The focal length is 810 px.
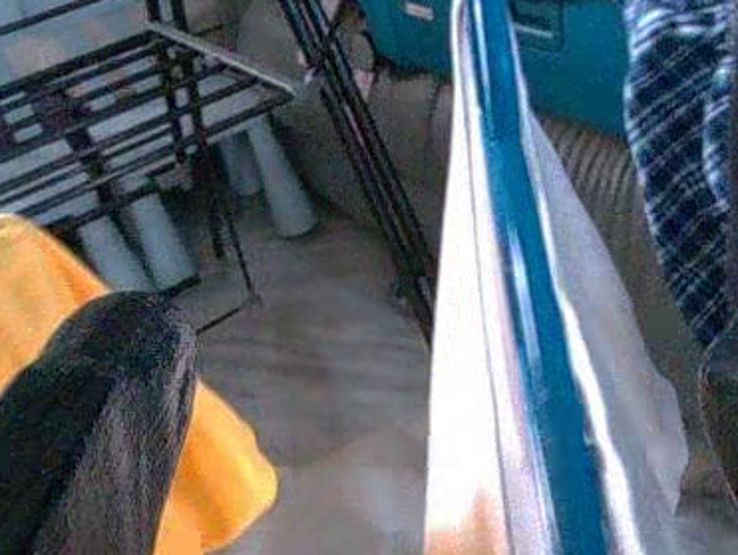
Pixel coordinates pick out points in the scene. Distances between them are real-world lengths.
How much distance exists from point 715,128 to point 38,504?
1.112 feet

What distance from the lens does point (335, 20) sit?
746mm

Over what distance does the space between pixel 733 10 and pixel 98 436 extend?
33.3 centimetres

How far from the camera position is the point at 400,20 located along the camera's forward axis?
94.5 cm

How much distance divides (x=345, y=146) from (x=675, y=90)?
0.472m

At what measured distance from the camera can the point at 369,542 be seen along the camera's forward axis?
0.922 meters

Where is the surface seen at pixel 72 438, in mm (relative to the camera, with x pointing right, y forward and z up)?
(-24, 66, -13)

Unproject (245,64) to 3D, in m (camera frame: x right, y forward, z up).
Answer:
(-0.125, 0.834, 0.216)

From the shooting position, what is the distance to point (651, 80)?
1.208ft

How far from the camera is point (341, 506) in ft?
3.163

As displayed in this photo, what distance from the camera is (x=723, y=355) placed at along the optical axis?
98 mm

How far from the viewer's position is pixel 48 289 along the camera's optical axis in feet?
0.930

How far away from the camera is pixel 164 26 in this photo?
99.5cm

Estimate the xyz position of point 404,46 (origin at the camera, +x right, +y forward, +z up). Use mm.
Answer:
(43, 971, 274)

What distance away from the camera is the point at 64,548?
0.210 feet
